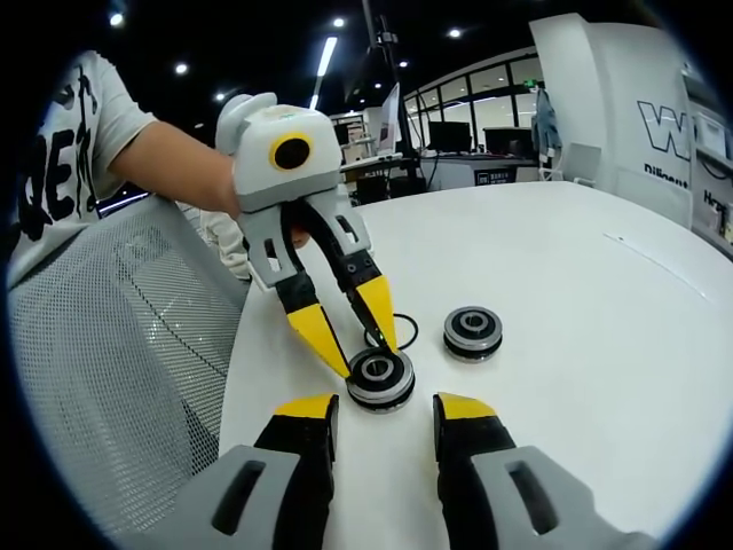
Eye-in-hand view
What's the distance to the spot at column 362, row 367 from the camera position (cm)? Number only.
14
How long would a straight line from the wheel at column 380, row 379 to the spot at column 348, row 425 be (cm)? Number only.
4
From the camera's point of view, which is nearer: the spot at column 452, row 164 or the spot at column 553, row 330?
spot at column 553, row 330
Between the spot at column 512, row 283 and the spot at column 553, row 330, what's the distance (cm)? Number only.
8
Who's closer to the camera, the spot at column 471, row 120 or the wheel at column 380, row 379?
wheel at column 380, row 379
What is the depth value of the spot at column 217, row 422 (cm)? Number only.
14
